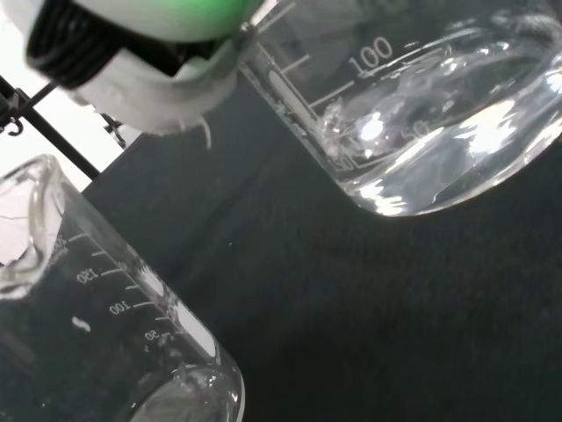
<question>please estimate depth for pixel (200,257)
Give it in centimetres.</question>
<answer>Close to 27.7 cm.</answer>
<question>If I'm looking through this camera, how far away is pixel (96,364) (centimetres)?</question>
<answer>The depth is 15.4 cm.</answer>
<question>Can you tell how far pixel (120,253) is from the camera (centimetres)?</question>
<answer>It's about 15.2 cm away.</answer>
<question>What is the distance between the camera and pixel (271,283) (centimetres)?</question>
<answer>Roughly 22.6 cm from the viewpoint.</answer>
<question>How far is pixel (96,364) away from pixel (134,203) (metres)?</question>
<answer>approx 0.249 m</answer>
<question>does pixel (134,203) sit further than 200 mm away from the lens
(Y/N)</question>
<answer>Y</answer>
